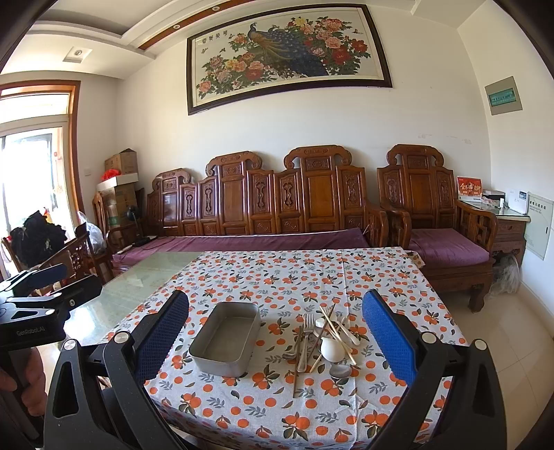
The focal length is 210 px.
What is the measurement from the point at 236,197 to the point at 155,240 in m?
0.922

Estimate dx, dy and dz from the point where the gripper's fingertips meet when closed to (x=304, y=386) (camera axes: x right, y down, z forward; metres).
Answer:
(0.054, 0.256, 0.200)

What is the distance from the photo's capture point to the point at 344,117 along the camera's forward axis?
141.8cm

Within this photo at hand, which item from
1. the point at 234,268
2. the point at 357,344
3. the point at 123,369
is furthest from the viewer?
the point at 234,268

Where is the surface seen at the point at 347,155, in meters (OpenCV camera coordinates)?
(0.536, -0.579, 1.453)

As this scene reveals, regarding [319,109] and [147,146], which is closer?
[319,109]

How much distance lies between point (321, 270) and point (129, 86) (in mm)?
2962

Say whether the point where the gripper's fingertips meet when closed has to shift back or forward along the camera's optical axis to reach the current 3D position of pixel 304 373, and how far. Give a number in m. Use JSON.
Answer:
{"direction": "forward", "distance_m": 0.232}

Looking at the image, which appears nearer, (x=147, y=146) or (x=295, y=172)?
(x=295, y=172)

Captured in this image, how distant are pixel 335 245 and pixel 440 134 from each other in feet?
4.361

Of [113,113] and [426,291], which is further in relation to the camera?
[113,113]

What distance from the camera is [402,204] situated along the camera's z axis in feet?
4.567

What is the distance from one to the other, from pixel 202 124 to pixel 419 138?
187.1 cm

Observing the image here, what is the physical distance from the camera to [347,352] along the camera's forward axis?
0.390 metres

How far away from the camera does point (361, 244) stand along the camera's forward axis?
1208 mm

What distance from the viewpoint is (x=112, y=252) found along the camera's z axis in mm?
1511

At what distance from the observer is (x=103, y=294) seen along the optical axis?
27.10 inches

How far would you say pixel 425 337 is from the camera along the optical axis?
0.064m

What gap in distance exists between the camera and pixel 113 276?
61.10 inches

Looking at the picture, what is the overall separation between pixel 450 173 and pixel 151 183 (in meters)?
2.862

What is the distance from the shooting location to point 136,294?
2.291 feet

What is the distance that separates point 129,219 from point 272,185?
4.685ft

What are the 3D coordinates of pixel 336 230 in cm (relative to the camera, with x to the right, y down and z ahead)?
(45.1, -2.4, 153.8)

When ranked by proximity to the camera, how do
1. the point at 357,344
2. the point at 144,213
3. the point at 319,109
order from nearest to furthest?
1. the point at 357,344
2. the point at 319,109
3. the point at 144,213

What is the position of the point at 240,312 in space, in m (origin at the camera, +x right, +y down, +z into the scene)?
(-0.096, 0.218, 0.556)

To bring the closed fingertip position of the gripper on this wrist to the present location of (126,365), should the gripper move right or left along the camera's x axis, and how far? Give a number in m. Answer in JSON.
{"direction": "left", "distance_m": 0.054}

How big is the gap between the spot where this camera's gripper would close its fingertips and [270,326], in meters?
0.439
